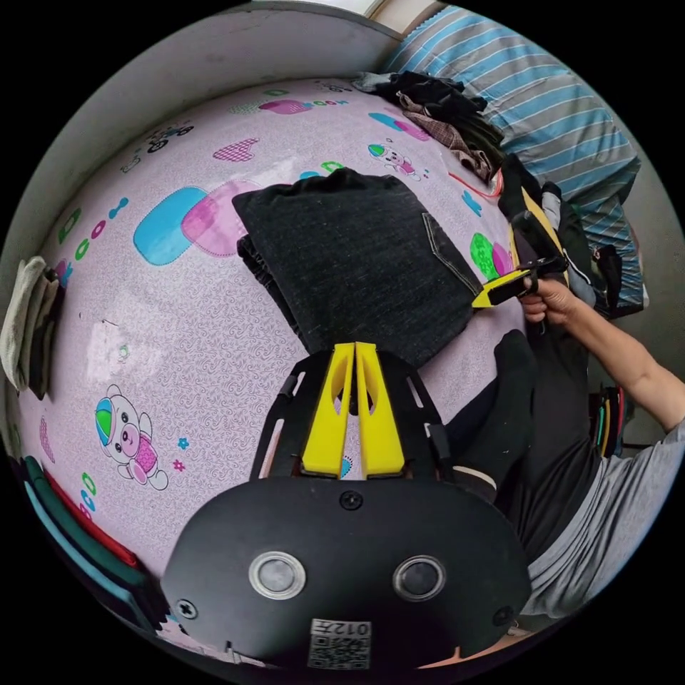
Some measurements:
Along the viewing direction, how far away is the spot at pixel (489, 444)?
(A) 284 mm (B) 441 mm
A
depth of the spot at pixel (521, 318)
(A) 99 mm (B) 215 mm (C) 470 mm
C
Estimate the true distance between the spot at pixel (489, 444) and the spot at pixel (422, 251).
(A) 362 mm (B) 1274 mm (C) 550 mm (D) 837 mm
A
The spot at pixel (454, 220) and the spot at pixel (232, 354): distance?
(A) 57 mm (B) 588 mm (C) 271 mm (D) 125 mm
B
how far the spot at pixel (244, 432) from the spot at pixel (521, 318)
(A) 742 mm (B) 1575 mm
A
